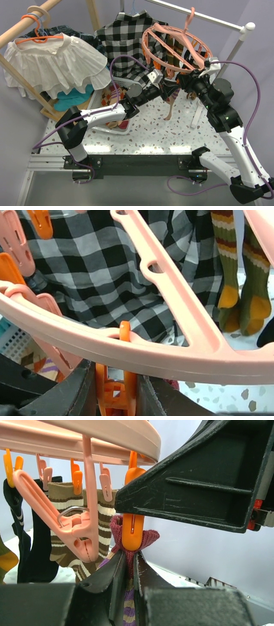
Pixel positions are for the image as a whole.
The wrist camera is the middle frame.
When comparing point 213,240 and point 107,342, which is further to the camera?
point 213,240

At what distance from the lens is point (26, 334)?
0.625 metres

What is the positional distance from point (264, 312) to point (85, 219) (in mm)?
335

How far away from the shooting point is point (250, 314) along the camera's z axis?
0.477 metres

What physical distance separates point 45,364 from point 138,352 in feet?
1.834

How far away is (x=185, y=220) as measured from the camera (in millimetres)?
435

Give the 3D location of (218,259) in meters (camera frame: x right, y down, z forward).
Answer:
(0.136, -0.089, 0.473)

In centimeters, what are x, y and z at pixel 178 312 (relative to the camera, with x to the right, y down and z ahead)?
(1.7, 0.0, 11.6)

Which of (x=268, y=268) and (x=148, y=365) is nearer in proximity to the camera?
(x=148, y=365)

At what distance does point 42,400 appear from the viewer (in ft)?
0.269

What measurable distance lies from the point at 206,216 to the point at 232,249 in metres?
0.062

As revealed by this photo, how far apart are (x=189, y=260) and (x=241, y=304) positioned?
0.129 metres

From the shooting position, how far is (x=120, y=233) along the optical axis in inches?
19.40

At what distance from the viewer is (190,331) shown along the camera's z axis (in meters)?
0.110

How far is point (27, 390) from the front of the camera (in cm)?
16.3

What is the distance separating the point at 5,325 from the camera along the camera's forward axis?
59.0 cm

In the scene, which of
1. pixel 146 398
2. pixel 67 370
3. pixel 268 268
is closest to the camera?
pixel 146 398

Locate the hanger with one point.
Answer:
(190, 342)
